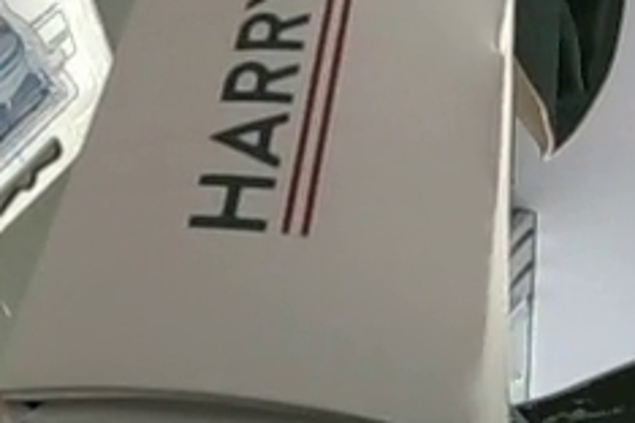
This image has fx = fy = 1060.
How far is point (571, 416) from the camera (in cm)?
19.1
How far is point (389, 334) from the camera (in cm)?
7.4
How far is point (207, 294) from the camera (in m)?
0.076
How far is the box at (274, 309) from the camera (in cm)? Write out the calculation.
Actual span: about 3.5 cm
Opposite edges: (21, 305), (507, 313)
Span in pixels = sqrt((507 - 21)^2 + (313 - 305)^2) = 486 px
Depth = focal length * actual span / span in pixels = 1060 * 3.5 / 486 = 7.6 cm
